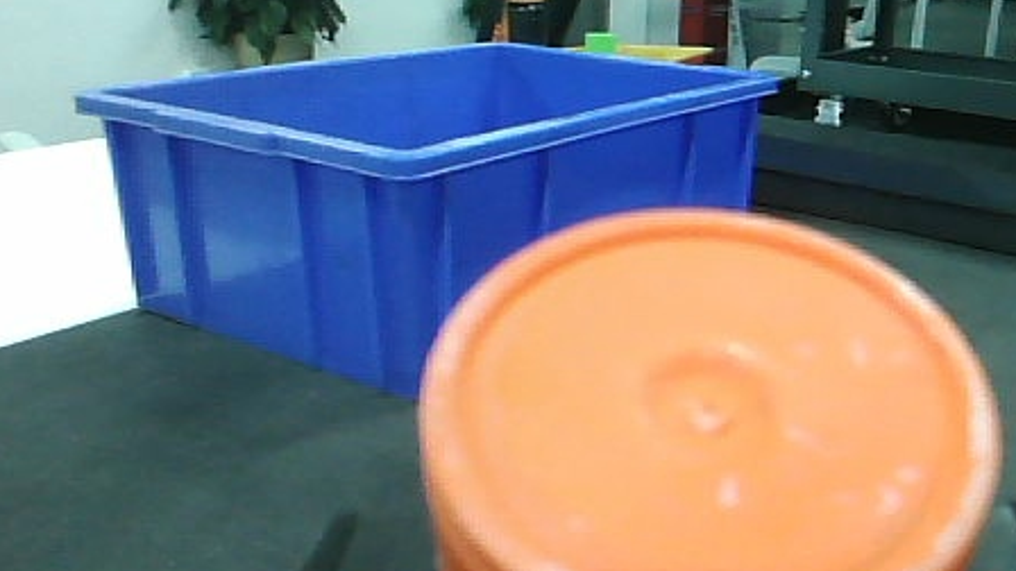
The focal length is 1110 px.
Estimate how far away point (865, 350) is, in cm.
9.4
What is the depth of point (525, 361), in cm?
9.2
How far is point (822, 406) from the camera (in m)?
0.089
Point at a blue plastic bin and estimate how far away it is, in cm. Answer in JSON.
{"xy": [316, 207], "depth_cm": 72.5}
